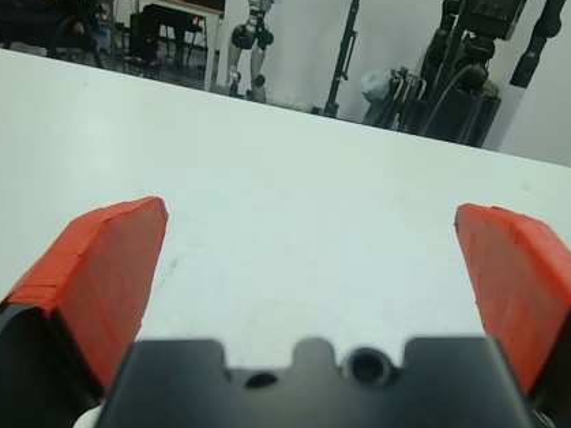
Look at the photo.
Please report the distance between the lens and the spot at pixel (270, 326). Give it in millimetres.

Depth: 266mm.

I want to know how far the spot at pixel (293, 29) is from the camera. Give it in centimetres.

Its depth is about 245.2cm.

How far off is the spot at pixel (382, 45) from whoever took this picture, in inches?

About 97.3in from the camera.

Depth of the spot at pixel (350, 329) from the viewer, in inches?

Approximately 11.0in.

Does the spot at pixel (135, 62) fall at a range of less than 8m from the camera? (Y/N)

Y

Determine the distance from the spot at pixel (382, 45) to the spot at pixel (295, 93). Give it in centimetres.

Straight line: 58.1cm.

